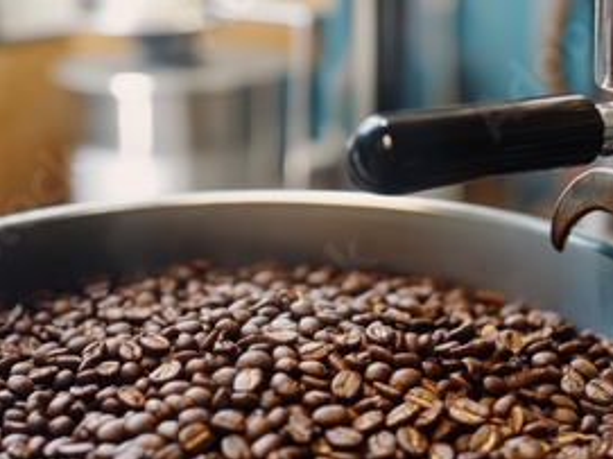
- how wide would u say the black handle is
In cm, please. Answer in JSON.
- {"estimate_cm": 2.8}
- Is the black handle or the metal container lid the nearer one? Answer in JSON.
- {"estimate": "black handle"}
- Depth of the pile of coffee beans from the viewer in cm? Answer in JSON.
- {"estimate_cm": 75.9}
